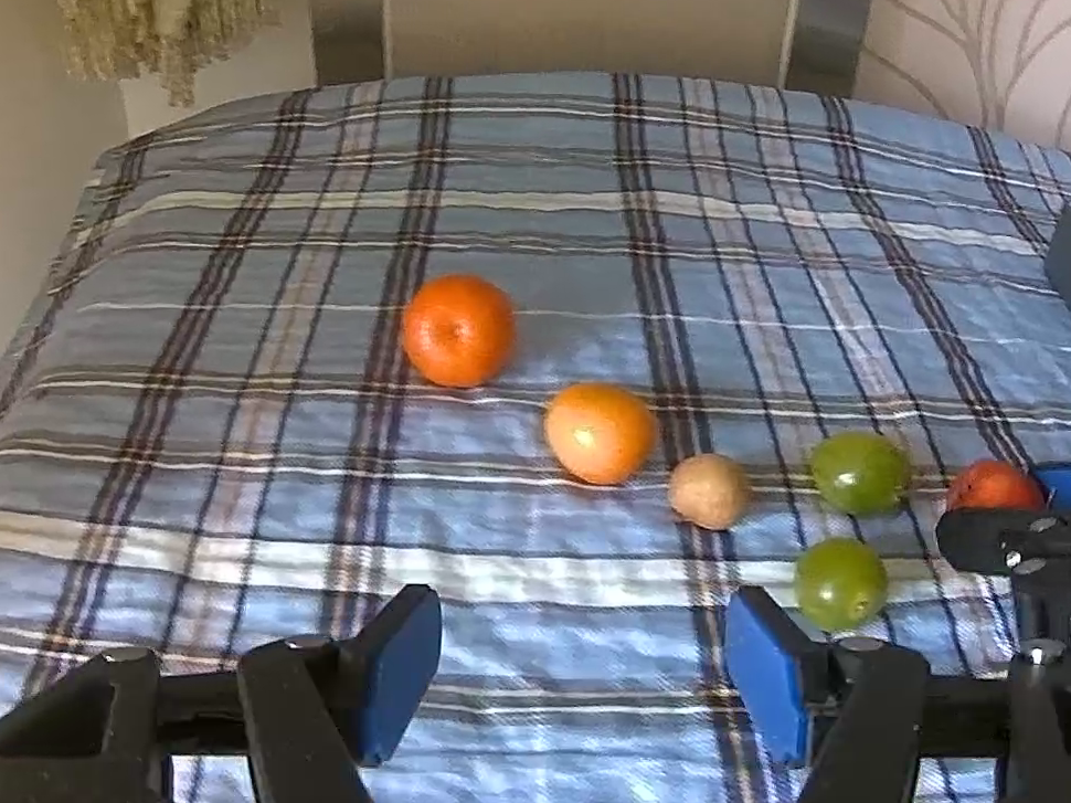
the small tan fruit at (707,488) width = 0.025 m
